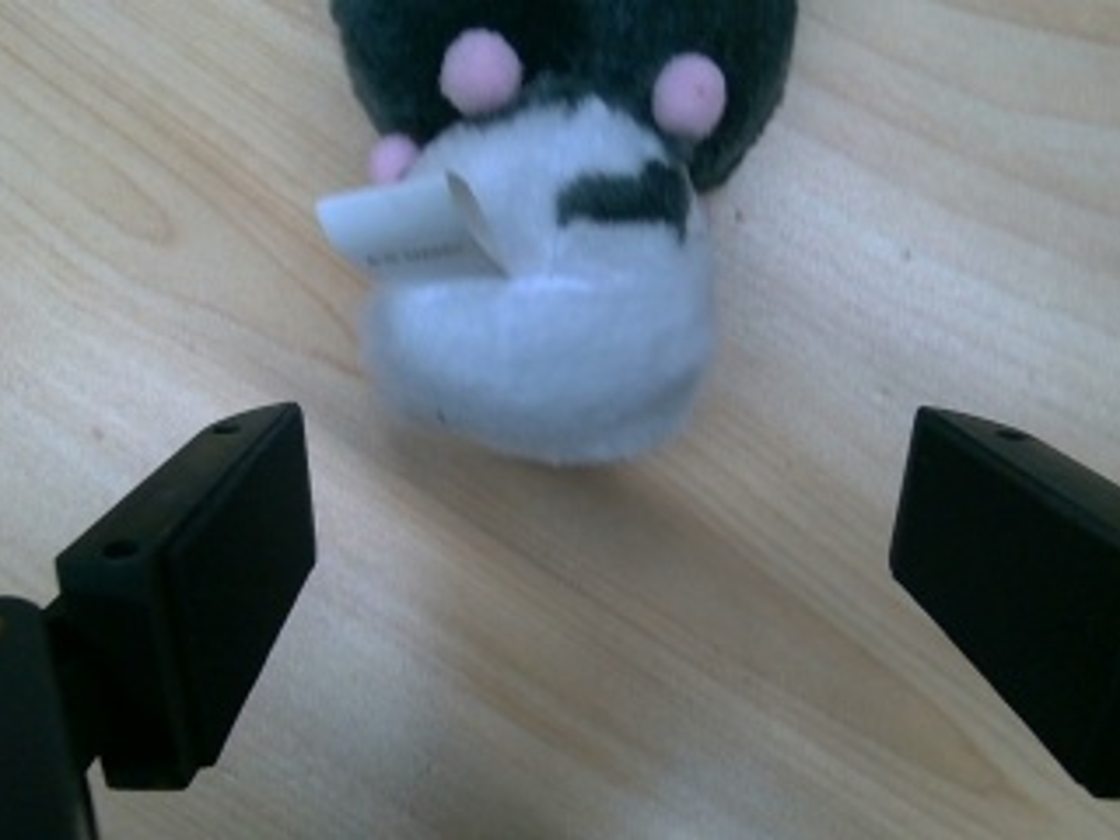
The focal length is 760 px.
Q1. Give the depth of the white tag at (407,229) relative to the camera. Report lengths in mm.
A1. 83 millimeters.

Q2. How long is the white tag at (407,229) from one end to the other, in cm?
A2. 1.9 centimeters.

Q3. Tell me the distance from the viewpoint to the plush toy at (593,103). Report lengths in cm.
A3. 9.9 centimeters.

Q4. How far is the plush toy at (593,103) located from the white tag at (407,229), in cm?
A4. 3.3 centimeters.

